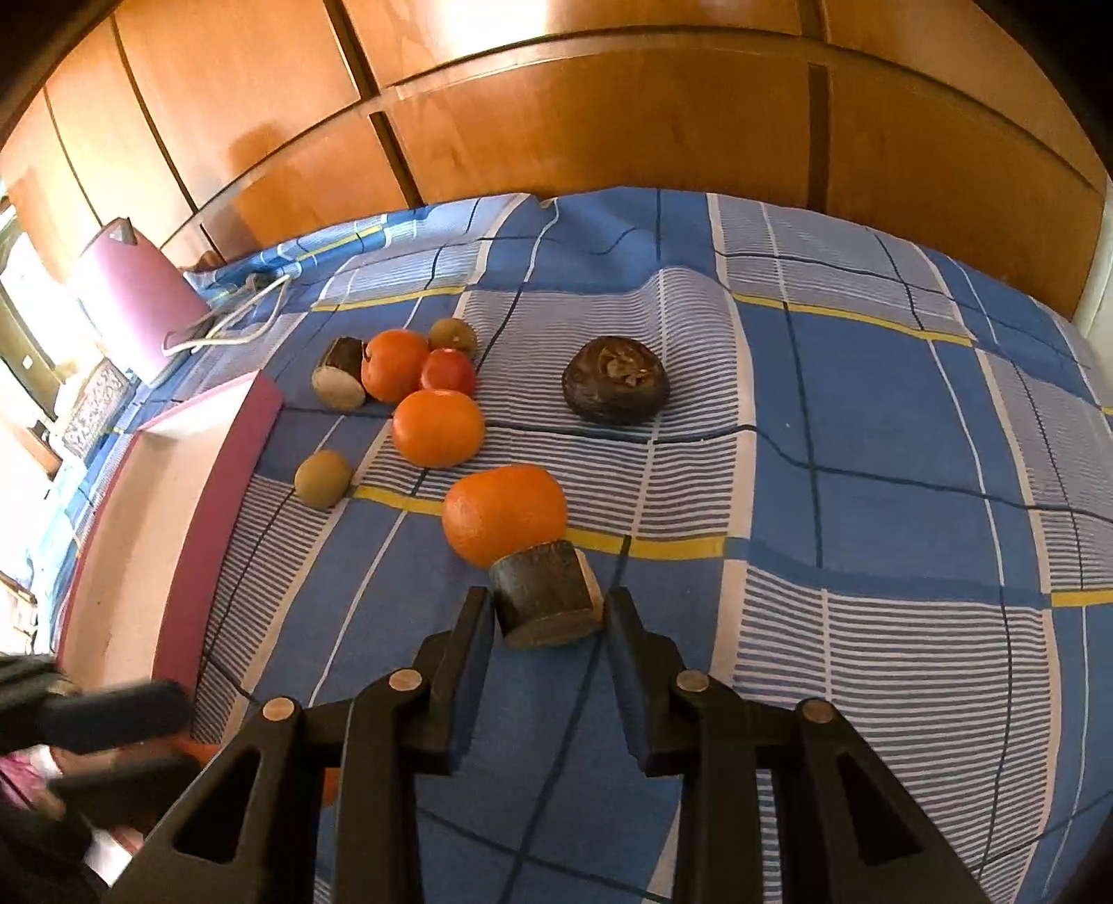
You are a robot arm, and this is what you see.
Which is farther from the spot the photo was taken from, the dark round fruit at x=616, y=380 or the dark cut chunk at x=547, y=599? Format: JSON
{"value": "dark round fruit"}
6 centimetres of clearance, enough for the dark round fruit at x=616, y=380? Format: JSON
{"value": true}
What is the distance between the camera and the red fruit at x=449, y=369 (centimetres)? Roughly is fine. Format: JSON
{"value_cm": 19}
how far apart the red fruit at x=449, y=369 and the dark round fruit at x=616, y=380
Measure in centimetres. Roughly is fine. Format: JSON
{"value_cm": 8}
